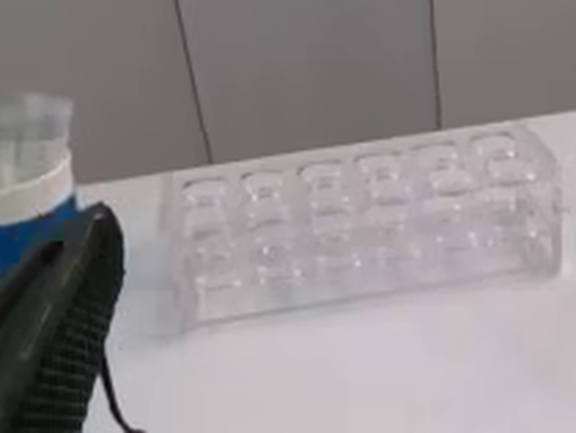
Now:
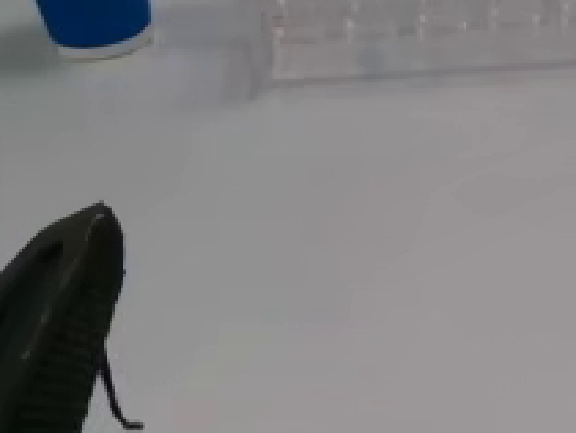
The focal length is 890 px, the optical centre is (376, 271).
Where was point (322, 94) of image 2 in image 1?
[243, 328]
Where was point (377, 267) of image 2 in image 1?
out of view
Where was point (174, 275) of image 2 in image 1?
out of view
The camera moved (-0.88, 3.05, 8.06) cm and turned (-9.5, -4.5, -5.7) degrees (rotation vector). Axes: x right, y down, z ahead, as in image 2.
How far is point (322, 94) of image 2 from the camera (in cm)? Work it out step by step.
In image 1: (243, 328)
Lens distortion: small
With the camera's turn undone = (243, 328) rotated by (9.5, 4.5, 5.7) degrees = (316, 170)
Disparity in y = 170 - 94 = 76 px
Pixels from centre = 170 - 271 = -101 px
Depth = (focal length · move down - pixels from centre · move ahead) / disparity = (890 · 3.05 - (-101) · 8.06) / 76 = (2714.5 - (-814.06)) / 76 = 3528.56 / 76 = 46.4 cm
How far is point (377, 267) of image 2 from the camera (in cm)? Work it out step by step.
In image 1: out of view, so can't triangulate
Depth ≈ 35.0 cm
